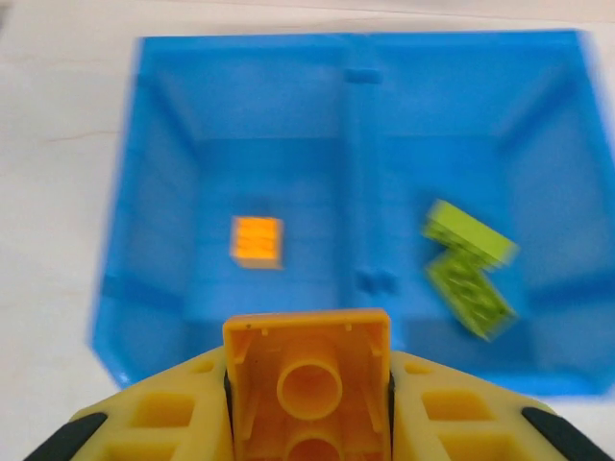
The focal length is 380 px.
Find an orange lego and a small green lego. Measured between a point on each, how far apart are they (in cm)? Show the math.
Orange lego: at (308, 374), depth: about 7.2 cm
Small green lego: at (452, 226), depth: about 29.6 cm
Difference in the image plane: about 11.7 cm
Depth difference = 29.6 - 7.2 = 22.4 cm
Straight-line distance = sqrt(difference in the image plane^2 + depth difference^2) = sqrt(11.7^2 + 22.4^2) = 25.3 cm
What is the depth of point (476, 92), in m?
0.30
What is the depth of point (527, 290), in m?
0.30
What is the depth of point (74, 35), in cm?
40.1
